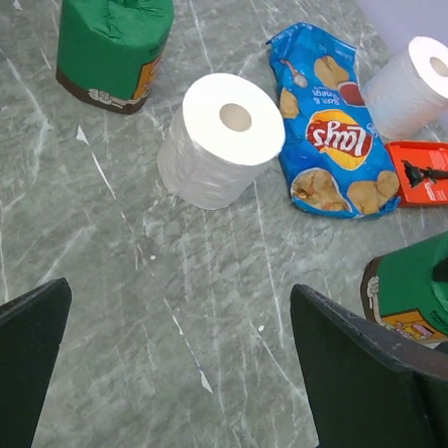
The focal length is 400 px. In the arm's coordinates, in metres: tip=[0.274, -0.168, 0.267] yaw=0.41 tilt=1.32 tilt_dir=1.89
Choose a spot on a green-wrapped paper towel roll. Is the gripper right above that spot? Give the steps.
Green-wrapped paper towel roll: at (110, 39)
Where the gripper would land: (98, 366)
Gap right in the image ≈ -0.033 m, after correcting for the viewing angle (in raw pixels, the point is right of the landing spot)
Gap up in the image ≈ 0.287 m
Image right, in the arm's axes = (cos(yaw), sin(yaw)) = (cos(0.41), sin(0.41)) = (0.917, 0.399)
Image up, in the arm's axes = (-sin(yaw), cos(yaw)) = (-0.399, 0.917)
Move = gap right × image right + gap up × image up = -0.033 × (0.917, 0.399) + 0.287 × (-0.399, 0.917) = (-0.145, 0.250) m
Target = tip + move = (0.274, -0.168) + (-0.145, 0.250) = (0.129, 0.082) m
Length of the move = √((-0.145)² + 0.250²) = 0.289 m
Lined up (within 0.02 m)? 0.289 ≥ 0.02, so no
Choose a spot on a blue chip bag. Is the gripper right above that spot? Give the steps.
Blue chip bag: at (334, 158)
Where the gripper would land: (98, 366)
Gap right in the image ≈ 0.274 m
Gap up in the image ≈ 0.274 m
Image right, in the arm's axes = (cos(yaw), sin(yaw)) = (cos(0.41), sin(0.41)) = (0.917, 0.399)
Image up, in the arm's axes = (-sin(yaw), cos(yaw)) = (-0.399, 0.917)
Move = gap right × image right + gap up × image up = 0.274 × (0.917, 0.399) + 0.274 × (-0.399, 0.917) = (0.142, 0.361) m
Target = tip + move = (0.274, -0.168) + (0.142, 0.361) = (0.416, 0.193) m
Length of the move = √(0.142² + 0.361²) = 0.388 m
Lined up (within 0.02 m)? 0.388 ≥ 0.02, so no
